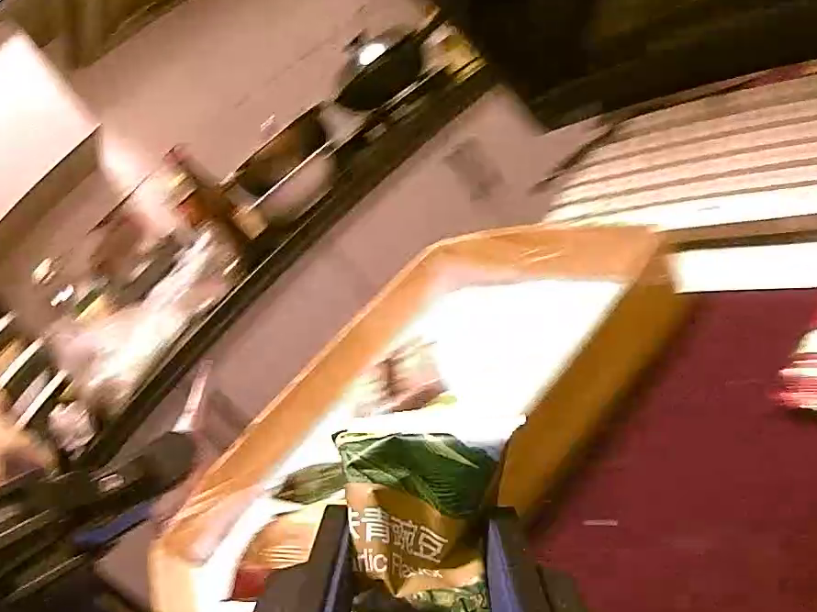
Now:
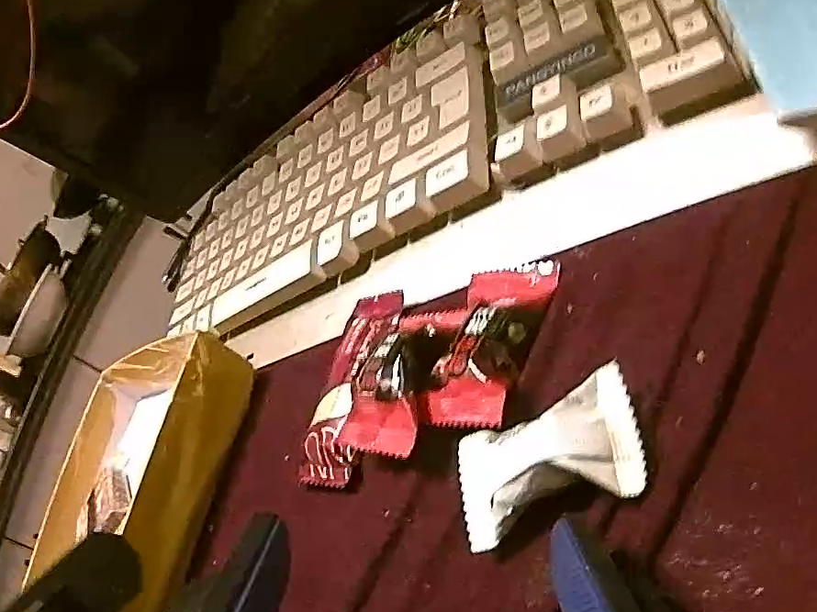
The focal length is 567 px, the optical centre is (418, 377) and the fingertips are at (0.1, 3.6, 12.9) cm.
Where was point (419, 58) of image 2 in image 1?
out of view
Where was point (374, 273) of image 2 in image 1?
out of view
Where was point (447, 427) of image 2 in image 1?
out of view
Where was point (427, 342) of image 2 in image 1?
out of view
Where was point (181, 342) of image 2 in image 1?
[598, 234]
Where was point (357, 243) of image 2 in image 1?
out of view
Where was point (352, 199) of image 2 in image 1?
out of view
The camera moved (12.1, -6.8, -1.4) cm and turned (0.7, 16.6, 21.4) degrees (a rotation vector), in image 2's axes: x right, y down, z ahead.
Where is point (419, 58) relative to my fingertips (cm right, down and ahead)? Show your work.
Match in image 1: out of view, so can't triangulate
Depth by eye ≈ 26.1 cm
Right of the camera ≈ 0.1 cm
Down from the camera ≈ -16.6 cm
Offset = (right, down, depth) − fingertips = (0.1, -16.6, 26.1) − (0.1, 3.6, 12.9) = (0.0, -20.2, 13.2) cm
Is that point where the fingertips would close? no
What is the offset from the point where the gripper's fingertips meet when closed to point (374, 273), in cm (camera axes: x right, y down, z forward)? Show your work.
Match in image 1: out of view, so can't triangulate
Depth by eye ≈ 25.7 cm
Right of the camera = (x − centre x) × depth / focal length = (374 − 418) × 25.7 / 567 = -2.0 cm
Down from the camera = (y − centre y) × depth / focal length = (273 − 377) × 25.7 / 567 = -4.7 cm
Offset = (right, down, depth) − fingertips = (-2.0, -4.7, 25.7) − (0.1, 3.6, 12.9) = (-2.1, -8.3, 12.8) cm
Is that point where the fingertips would close? no
